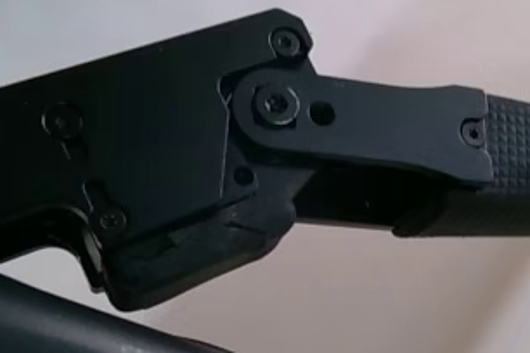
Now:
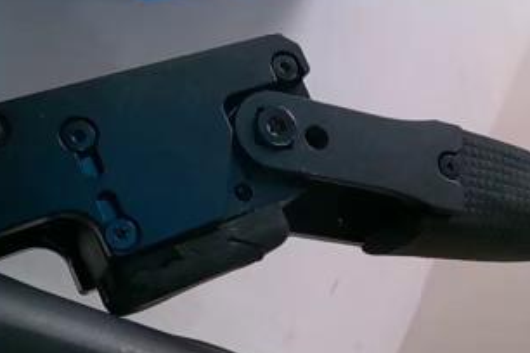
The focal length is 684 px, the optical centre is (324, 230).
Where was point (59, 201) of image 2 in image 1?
on the gripper
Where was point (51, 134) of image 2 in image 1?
on the gripper
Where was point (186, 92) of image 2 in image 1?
on the gripper
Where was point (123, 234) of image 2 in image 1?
on the gripper
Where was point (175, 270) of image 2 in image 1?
on the gripper
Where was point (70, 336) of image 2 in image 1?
on the gripper
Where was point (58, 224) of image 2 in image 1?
on the gripper
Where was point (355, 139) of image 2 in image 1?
on the gripper
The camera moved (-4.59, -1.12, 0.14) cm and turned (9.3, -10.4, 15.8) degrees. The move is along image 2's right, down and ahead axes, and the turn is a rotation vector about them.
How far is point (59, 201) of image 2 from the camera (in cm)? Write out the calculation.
In image 1: it moves with the camera, so can't triangulate
Depth ≈ 7.5 cm
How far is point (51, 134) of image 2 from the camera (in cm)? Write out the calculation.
In image 1: it moves with the camera, so can't triangulate
Depth ≈ 7.6 cm
